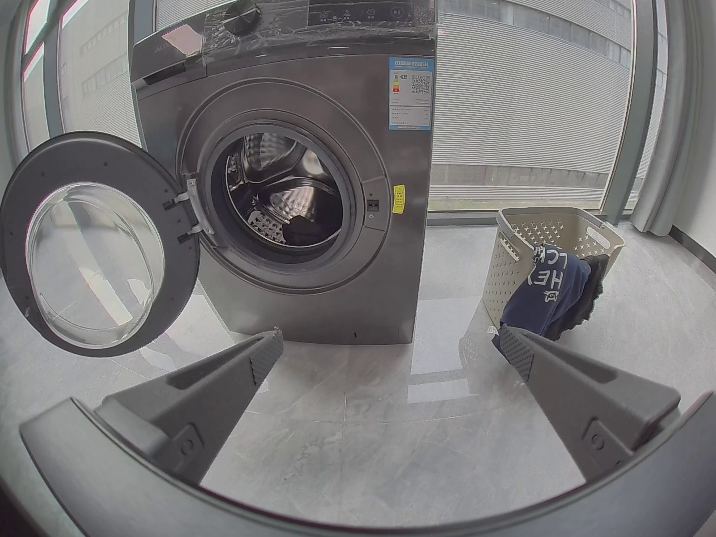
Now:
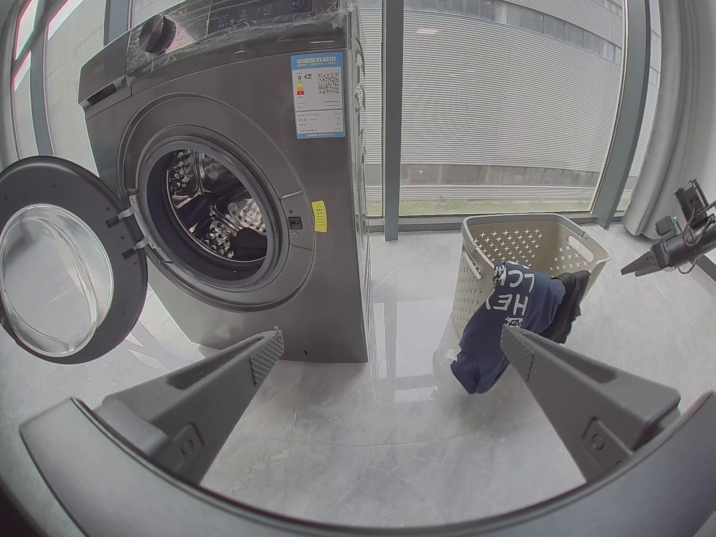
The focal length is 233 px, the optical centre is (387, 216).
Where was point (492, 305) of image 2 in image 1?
[533, 281]
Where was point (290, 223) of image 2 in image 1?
[368, 205]
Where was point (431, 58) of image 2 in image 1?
[458, 62]
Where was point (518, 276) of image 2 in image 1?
[554, 254]
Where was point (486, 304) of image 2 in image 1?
[528, 280]
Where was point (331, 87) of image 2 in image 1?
[422, 88]
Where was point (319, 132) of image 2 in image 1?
[409, 125]
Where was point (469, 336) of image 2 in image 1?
[511, 311]
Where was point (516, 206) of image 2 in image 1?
[532, 203]
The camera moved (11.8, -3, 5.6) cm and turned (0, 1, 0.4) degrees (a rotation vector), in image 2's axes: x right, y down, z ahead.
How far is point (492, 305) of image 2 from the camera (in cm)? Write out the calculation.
Match in image 1: (533, 281)
Lens distortion: too large to triangulate
Depth ≈ 41.4 cm
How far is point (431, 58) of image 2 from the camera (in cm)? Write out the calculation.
Match in image 1: (458, 62)
Lens distortion: too large to triangulate
Depth ≈ 91.9 cm
